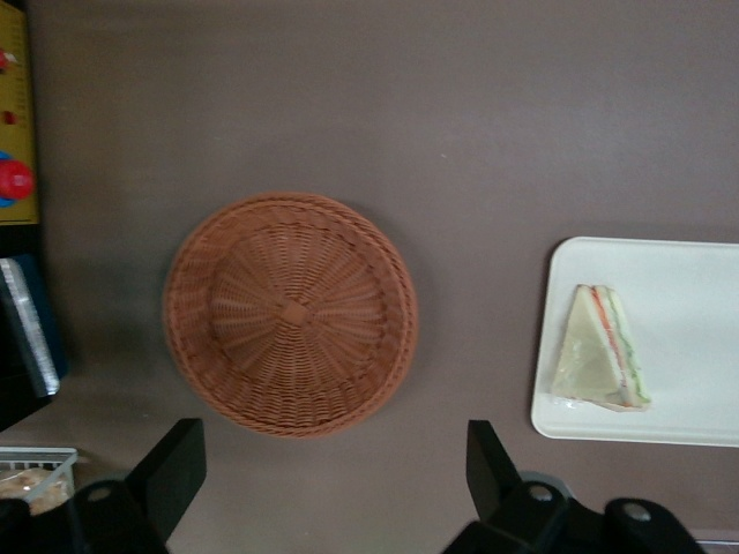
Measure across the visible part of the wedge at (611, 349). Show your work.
Real size ≈ 12.8 cm
Opposite edges: (598, 405), (621, 310)
Size in pixels = √((621 - 598)² + (405 - 310)²) = 98 px
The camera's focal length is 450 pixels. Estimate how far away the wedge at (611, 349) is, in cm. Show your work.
Distance from the camera = focal length × real size / size in pixels = 450 × 12.8 / 98 = 58.8 cm
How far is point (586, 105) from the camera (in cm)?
51.2
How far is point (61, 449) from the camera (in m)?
0.618
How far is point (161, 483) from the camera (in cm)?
11.7
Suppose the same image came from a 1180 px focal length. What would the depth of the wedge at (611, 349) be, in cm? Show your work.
Distance from the camera = focal length × real size / size in pixels = 1180 × 12.8 / 98 = 154.1 cm
